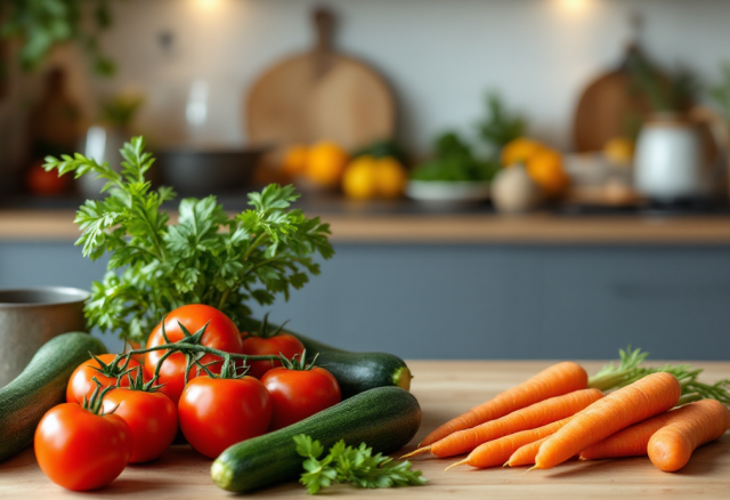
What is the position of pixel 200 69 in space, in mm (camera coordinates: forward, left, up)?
(3214, 541, 594)

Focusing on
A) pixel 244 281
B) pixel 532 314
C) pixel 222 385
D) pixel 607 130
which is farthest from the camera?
pixel 607 130

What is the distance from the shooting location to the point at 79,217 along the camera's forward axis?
1.03 m

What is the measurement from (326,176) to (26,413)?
2.04 metres

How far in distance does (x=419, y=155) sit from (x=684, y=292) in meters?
1.05

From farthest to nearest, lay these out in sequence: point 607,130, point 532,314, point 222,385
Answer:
1. point 607,130
2. point 532,314
3. point 222,385

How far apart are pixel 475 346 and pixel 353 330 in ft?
1.05

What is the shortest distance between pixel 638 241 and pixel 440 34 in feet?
3.51

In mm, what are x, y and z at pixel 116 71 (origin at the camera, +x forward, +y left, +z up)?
(3182, 807, 581)

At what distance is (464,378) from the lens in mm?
1310

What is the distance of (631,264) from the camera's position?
2521mm

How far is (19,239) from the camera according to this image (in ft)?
8.33

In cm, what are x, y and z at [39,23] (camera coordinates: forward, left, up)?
(265, 88, 62)

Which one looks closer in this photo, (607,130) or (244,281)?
(244,281)

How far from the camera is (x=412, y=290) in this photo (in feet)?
8.36

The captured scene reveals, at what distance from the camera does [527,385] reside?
110 centimetres

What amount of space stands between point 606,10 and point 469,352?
4.27 feet

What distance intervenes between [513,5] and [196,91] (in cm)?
106

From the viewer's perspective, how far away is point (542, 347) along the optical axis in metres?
2.55

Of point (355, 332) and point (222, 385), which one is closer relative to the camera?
point (222, 385)

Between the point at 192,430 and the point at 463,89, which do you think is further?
the point at 463,89

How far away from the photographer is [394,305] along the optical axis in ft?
8.40

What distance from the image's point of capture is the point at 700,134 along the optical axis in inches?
110
